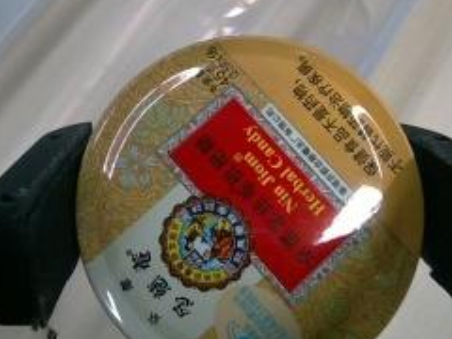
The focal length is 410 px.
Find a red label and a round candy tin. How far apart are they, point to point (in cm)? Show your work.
Red label: at (230, 159), depth: about 7.9 cm
Round candy tin: at (251, 189), depth: about 7.8 cm
Offset across the image: about 0.7 cm
Depth offset = 7.9 - 7.8 = 0.1 cm
Straight-line distance = sqrt(offset across the image^2 + depth offset^2) = sqrt(0.7^2 + 0.1^2) = 0.7 cm
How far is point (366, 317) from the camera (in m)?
0.077
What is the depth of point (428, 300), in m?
0.223
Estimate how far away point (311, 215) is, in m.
0.078
